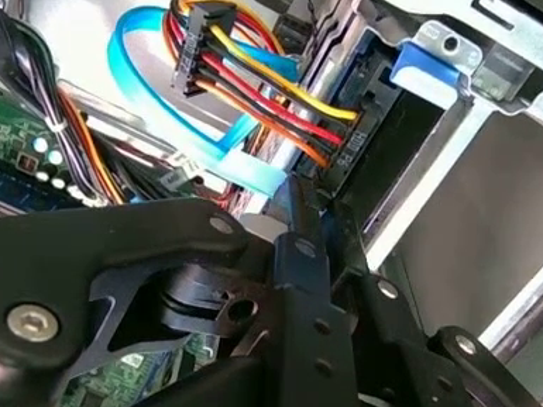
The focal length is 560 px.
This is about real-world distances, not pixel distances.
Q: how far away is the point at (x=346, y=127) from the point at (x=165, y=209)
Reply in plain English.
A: Around 6.1 centimetres, point to point.
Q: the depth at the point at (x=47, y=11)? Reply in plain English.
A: The depth is 29.2 centimetres.
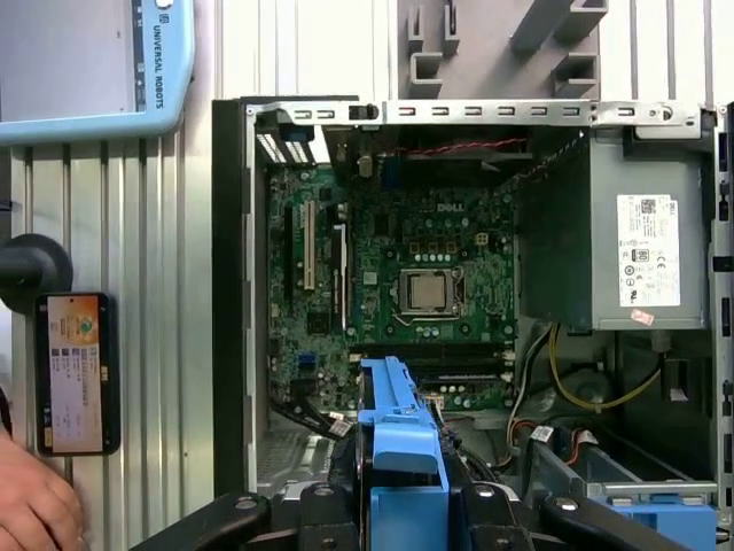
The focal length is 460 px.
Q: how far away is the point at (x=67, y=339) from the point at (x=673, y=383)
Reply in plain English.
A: Around 53.8 centimetres, point to point.
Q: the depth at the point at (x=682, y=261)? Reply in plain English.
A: The depth is 31.1 centimetres.
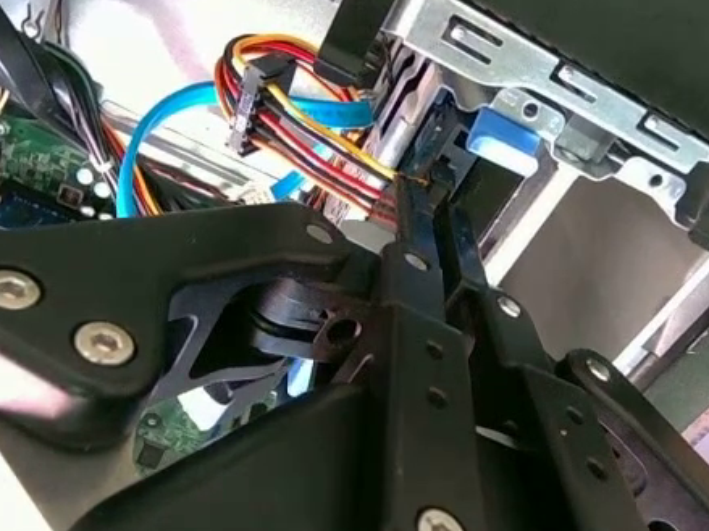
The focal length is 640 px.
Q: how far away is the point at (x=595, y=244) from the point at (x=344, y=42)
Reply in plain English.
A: Around 15.0 centimetres, point to point.
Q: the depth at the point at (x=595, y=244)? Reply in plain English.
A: The depth is 23.7 centimetres.
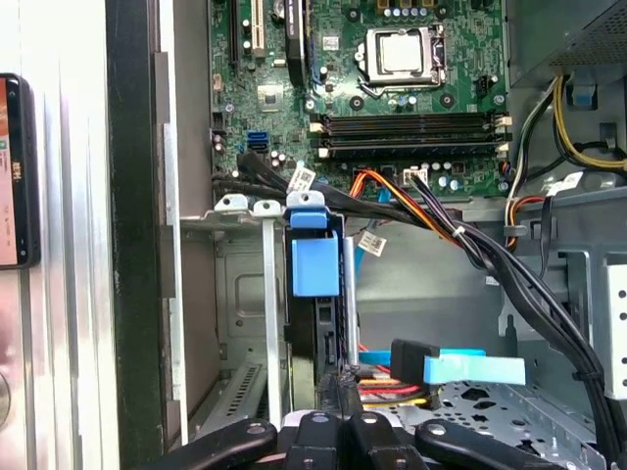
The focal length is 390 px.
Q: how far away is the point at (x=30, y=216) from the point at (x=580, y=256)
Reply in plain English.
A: Around 45.5 centimetres, point to point.
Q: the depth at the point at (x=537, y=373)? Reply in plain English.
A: The depth is 29.4 centimetres.
